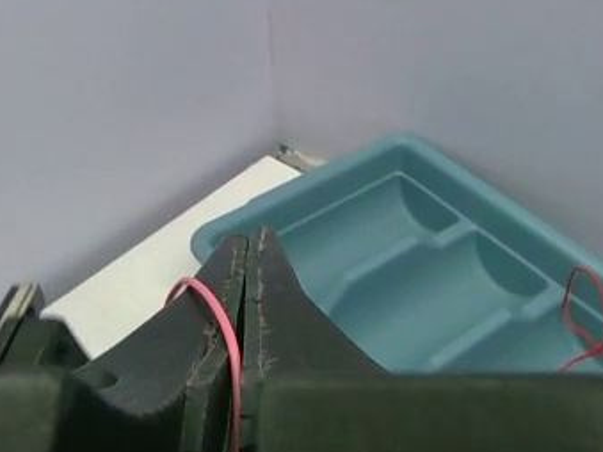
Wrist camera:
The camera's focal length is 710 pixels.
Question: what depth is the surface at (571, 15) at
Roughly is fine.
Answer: About 60 cm from the camera.

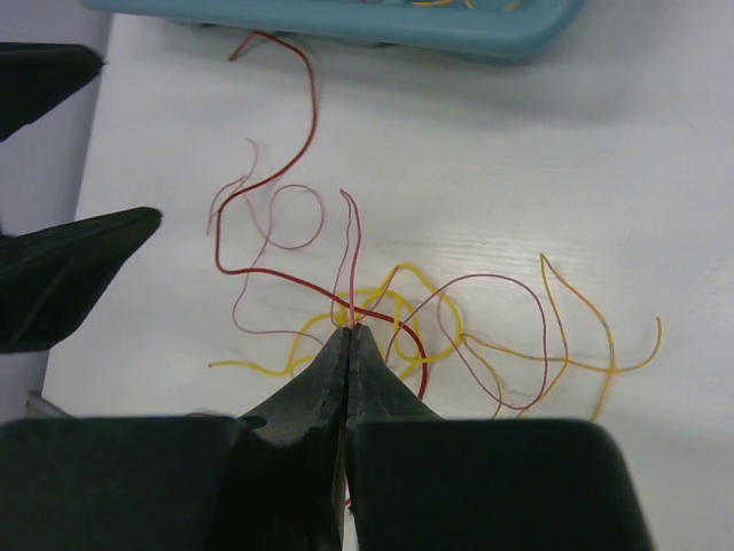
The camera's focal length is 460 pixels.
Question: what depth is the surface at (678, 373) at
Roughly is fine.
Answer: About 24 cm from the camera.

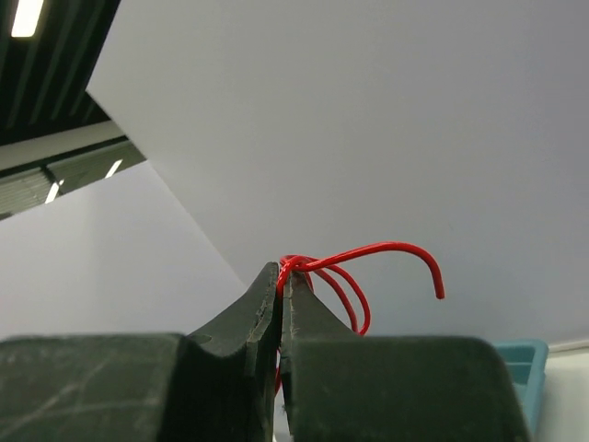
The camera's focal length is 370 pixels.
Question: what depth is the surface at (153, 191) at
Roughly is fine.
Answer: About 108 cm from the camera.

